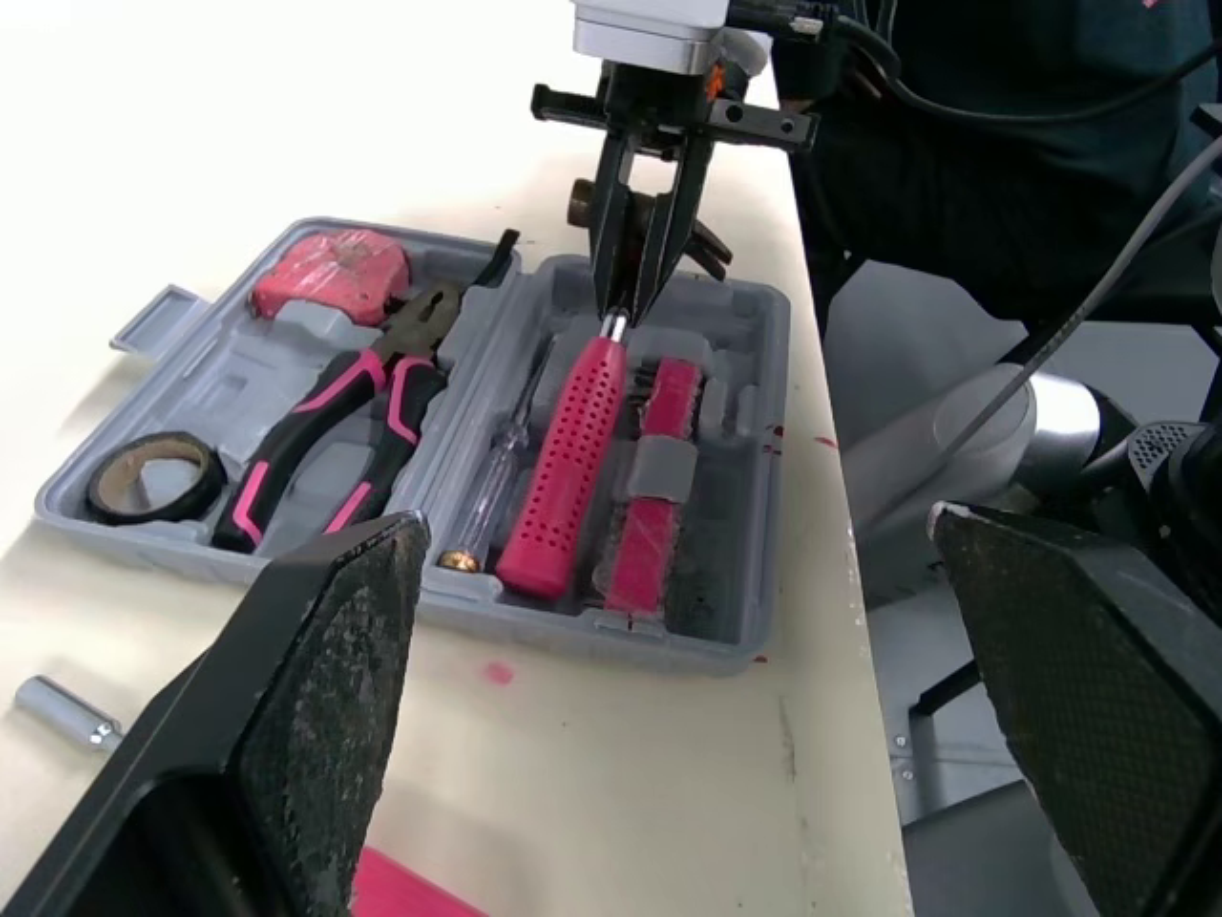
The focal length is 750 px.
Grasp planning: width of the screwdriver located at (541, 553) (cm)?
2.1 cm
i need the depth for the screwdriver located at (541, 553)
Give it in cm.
23.1 cm
